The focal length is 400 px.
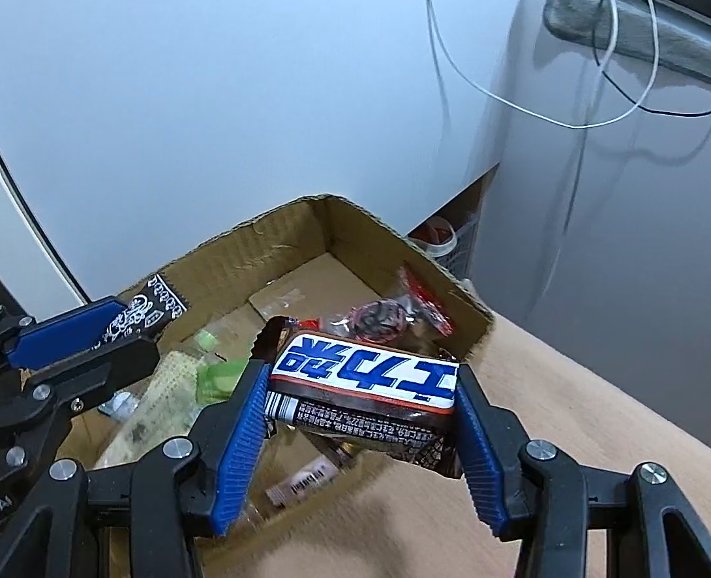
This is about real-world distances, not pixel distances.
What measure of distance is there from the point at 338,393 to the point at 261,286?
0.21m

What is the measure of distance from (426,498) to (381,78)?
348 mm

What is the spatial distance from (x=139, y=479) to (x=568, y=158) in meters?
0.66

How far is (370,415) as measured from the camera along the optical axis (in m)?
0.10

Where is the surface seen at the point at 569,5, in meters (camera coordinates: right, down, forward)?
(0.288, -0.375, 0.381)

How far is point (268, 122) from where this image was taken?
288 millimetres

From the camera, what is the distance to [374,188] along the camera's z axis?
43.4 centimetres

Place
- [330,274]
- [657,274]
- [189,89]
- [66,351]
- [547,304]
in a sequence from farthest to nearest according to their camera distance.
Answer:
1. [547,304]
2. [657,274]
3. [330,274]
4. [189,89]
5. [66,351]

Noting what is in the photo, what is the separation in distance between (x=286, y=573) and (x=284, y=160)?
30.0 centimetres

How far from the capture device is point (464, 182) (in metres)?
0.59

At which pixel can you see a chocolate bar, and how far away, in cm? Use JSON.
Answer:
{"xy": [365, 380], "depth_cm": 10.7}

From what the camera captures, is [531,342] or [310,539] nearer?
[310,539]

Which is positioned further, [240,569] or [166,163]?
[166,163]

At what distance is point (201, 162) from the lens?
26.4 cm

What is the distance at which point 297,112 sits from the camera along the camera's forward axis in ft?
0.99

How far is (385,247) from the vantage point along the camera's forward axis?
0.869ft

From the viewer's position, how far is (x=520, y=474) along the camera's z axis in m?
0.07

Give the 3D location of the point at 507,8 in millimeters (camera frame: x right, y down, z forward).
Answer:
(209, -378, 421)
